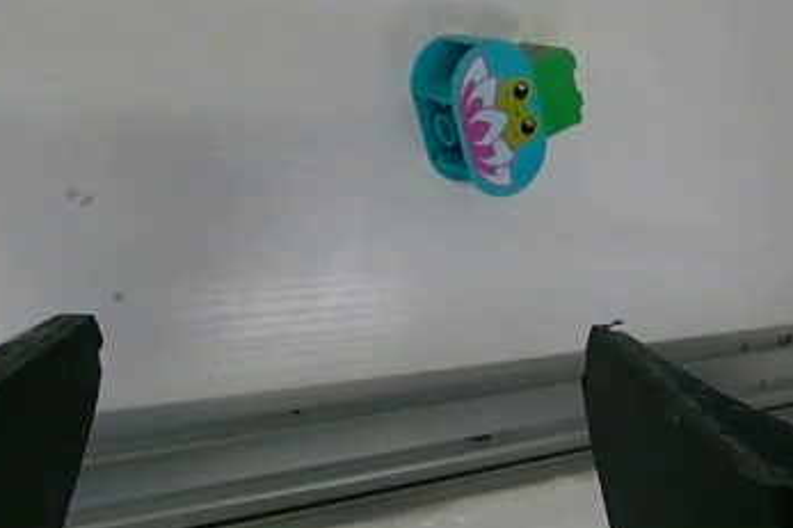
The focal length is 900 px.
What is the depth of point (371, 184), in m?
0.367
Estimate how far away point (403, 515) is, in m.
0.417
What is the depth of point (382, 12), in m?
0.349
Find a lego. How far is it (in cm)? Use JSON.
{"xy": [492, 97], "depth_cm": 34.5}
